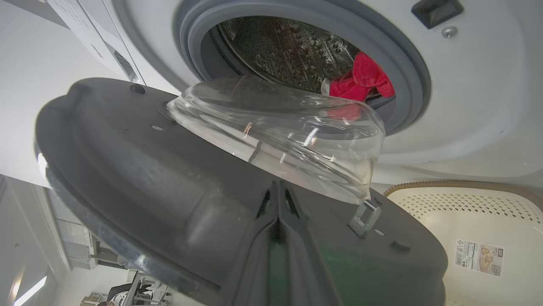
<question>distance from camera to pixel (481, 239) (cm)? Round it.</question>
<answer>About 41 centimeters.</answer>
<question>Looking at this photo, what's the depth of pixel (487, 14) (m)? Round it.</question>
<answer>About 0.11 meters.</answer>
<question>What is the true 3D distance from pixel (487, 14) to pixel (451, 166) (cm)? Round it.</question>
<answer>About 31 centimeters.</answer>
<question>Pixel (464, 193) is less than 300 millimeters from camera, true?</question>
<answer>No.</answer>
